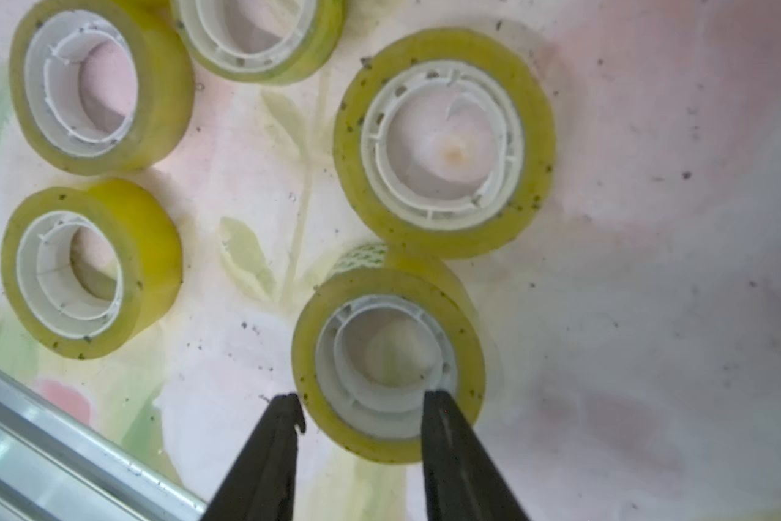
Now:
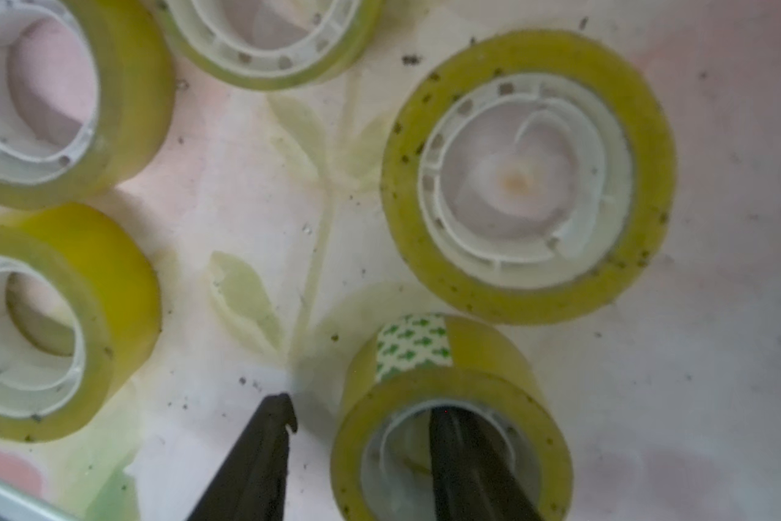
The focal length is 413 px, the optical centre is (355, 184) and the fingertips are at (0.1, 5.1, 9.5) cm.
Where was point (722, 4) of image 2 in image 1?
[609, 4]
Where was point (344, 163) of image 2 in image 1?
[319, 143]
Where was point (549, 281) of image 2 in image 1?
[466, 224]
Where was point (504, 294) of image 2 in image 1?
[430, 234]
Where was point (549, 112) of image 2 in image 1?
[467, 93]
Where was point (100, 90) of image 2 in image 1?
[138, 87]
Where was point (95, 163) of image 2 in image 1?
[133, 140]
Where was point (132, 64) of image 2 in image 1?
[161, 69]
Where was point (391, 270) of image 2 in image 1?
[357, 228]
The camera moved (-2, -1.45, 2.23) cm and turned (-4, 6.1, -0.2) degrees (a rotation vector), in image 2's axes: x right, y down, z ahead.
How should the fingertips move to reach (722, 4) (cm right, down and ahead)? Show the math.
In image 1: (609, 4)
Lens distortion: small
Corrected for the turn = (609, 4) rotated by (4, -6.1, 0.2) degrees = (560, -19)
Parallax in x = 560 - 722 = -162 px
Pixels from centre = 560 - 355 = 205 px
Depth = (focal length × move right - pixels from centre × move ahead) / parallax = (413 × (-2) - 205 × 2.23) / (-162) = (-826 - 457.15) / (-162) = -1283.15 / (-162) = 7.9 cm
Right of the camera ≈ 7.1 cm
Down from the camera ≈ -3.2 cm
Offset = (right, down, depth) - fingertips = (7.1, -3.2, 7.9) - (0.1, 5.1, 9.5) = (7.0, -8.3, -1.6) cm
Between the fingers? no
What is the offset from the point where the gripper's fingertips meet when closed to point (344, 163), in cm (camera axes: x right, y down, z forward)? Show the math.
In image 1: (319, 143)
Lens distortion: small
Corrected for the turn = (319, 143) rotated by (4, -6.1, 0.2) degrees = (274, 113)
Parallax in x = 274 - 344 = -70 px
Pixels from centre = 274 - 355 = -81 px
Depth = (focal length × move right - pixels from centre × move ahead) / parallax = (413 × (-2) - (-81) × 2.23) / (-70) = (-826 - (-180.63)) / (-70) = -645.37 / (-70) = 9.2 cm
Right of the camera = (x - centre x) × depth / focal length = (344 - 355) × 9.2 / 413 = -0.2 cm
Down from the camera = (y - centre y) × depth / focal length = (163 - 184) × 9.2 / 413 = -0.5 cm
Offset = (right, down, depth) - fingertips = (-0.2, -0.5, 9.2) - (0.1, 5.1, 9.5) = (-0.3, -5.6, -0.3) cm
Between the fingers? no
